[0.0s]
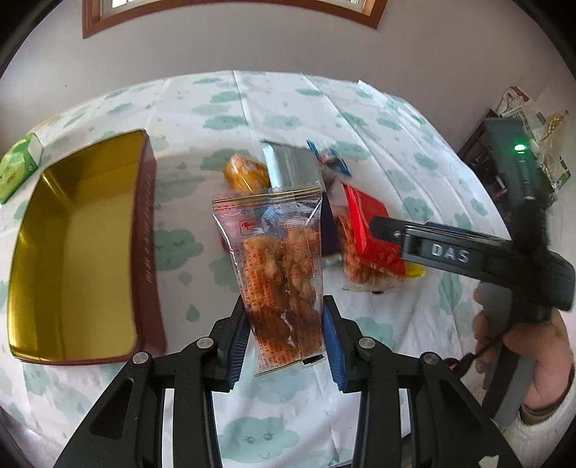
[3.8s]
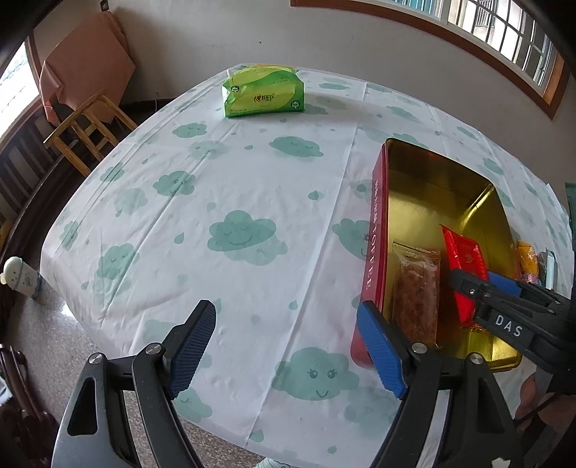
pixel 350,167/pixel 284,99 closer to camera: pixel 350,167
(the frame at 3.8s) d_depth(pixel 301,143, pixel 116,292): 100 mm
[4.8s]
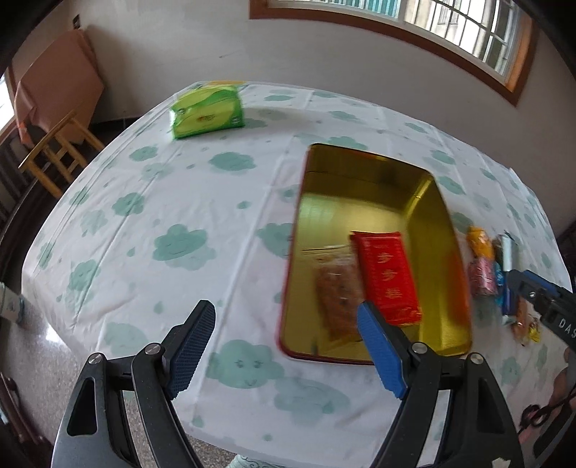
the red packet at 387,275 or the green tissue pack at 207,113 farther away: the green tissue pack
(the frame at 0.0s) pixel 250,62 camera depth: 835 mm
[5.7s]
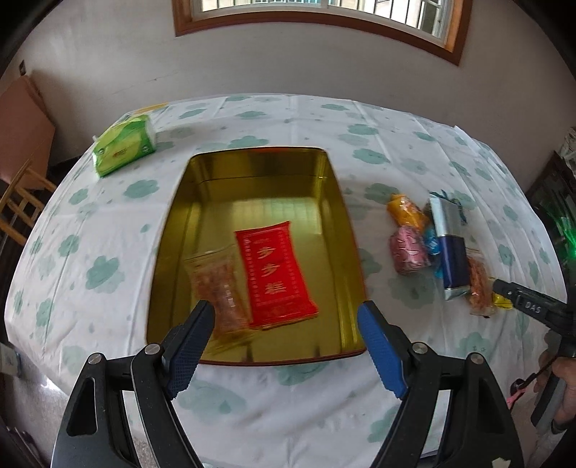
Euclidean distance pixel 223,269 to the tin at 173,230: 70 mm
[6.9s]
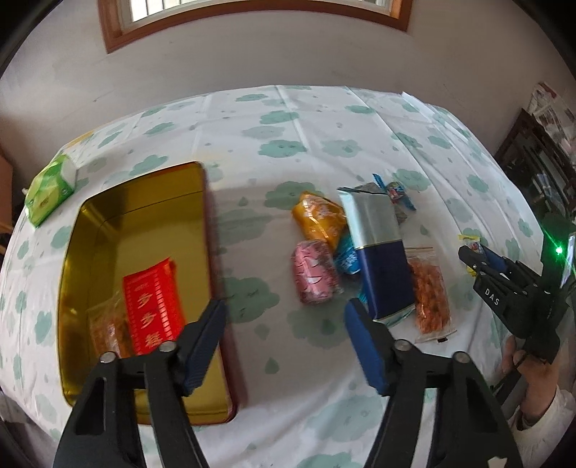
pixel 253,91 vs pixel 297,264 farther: pixel 253,91
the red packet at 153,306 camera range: 167 mm
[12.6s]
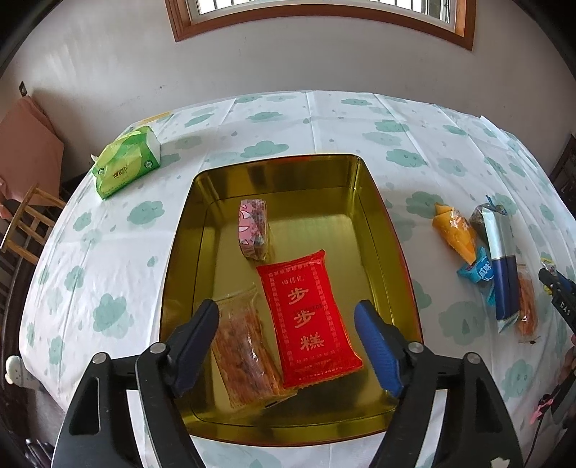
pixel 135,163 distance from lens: 288 mm
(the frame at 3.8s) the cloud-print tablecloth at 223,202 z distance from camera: 232 mm
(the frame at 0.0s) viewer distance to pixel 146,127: 263 mm
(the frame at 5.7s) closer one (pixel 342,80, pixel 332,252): pixel 332,252
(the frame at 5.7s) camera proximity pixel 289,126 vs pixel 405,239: pixel 405,239
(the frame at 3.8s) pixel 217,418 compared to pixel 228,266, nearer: pixel 217,418
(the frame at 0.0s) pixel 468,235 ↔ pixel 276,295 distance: 108 mm
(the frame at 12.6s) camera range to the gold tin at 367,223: 214 mm
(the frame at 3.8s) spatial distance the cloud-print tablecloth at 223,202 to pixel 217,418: 211 mm
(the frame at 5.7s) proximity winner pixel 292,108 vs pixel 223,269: pixel 223,269
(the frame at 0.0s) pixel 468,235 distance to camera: 90 mm
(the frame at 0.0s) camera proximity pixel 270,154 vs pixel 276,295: pixel 276,295
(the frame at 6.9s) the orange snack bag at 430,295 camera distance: 172 mm
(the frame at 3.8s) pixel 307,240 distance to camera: 208 mm
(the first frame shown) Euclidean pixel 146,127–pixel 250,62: 938 mm
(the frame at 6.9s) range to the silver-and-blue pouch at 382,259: 169 mm
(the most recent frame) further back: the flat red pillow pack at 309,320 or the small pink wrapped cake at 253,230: the small pink wrapped cake
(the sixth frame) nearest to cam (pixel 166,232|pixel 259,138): pixel 166,232
